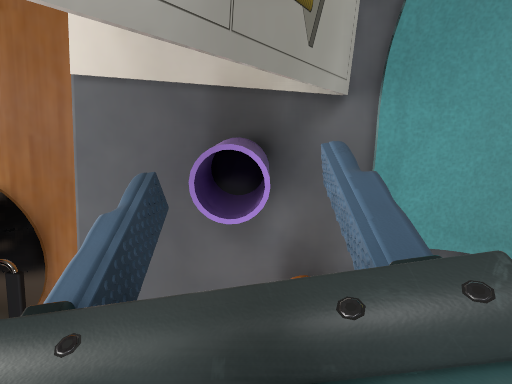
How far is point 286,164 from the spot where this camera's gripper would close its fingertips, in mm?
105

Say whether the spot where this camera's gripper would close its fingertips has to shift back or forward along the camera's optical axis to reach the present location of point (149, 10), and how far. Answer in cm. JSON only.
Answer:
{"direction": "back", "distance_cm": 6.4}

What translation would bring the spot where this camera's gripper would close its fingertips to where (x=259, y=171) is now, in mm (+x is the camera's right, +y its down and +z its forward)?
(9, -8, 102)

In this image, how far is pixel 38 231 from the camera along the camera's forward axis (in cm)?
110.3

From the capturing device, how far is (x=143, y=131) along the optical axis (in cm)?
25.0

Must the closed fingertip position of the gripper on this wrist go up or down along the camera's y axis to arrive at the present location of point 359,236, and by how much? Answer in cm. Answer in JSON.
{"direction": "down", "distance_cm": 1.9}

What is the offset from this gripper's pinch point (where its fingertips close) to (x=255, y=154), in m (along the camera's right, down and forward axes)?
(0.006, -0.014, 0.037)

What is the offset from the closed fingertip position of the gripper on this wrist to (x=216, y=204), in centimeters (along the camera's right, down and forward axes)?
(-1.8, 1.5, 6.6)

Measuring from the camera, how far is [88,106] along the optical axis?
0.247 meters

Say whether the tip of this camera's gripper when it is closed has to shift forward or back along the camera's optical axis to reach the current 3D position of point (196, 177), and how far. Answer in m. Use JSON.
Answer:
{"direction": "forward", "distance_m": 0.046}

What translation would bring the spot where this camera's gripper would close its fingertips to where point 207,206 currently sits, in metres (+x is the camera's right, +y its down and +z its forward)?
(-0.022, 0.015, 0.051)

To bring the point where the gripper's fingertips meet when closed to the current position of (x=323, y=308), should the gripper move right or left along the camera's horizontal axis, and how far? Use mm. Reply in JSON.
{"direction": "right", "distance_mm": 18}

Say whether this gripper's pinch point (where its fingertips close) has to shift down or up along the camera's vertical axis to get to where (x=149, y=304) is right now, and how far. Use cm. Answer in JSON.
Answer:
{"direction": "down", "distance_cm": 2.8}

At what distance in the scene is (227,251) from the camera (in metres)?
0.268

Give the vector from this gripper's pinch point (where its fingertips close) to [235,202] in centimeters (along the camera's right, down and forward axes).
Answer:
(-0.7, 1.4, 8.4)

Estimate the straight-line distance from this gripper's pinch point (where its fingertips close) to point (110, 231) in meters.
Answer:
0.060

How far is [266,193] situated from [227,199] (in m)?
0.054

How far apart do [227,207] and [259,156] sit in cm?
4.3

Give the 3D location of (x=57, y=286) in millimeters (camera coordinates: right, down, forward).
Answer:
(-55, 26, 95)

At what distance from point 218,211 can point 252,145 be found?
0.048 meters
